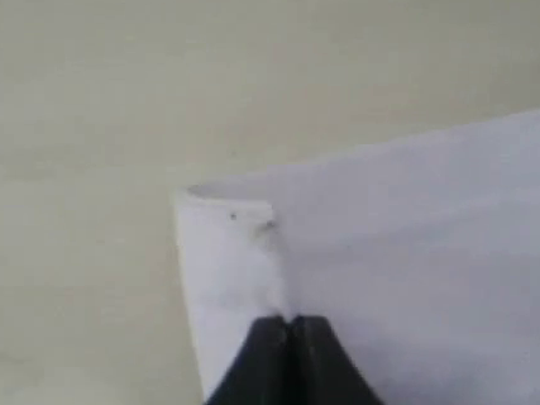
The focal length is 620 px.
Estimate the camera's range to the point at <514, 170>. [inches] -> 5.9in.
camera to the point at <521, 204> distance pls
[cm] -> 14.9cm.
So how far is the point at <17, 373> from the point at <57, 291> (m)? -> 0.021m.
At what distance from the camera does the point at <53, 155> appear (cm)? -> 15.3cm.
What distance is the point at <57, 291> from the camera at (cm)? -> 15.1cm.
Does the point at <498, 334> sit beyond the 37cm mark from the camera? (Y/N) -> N.
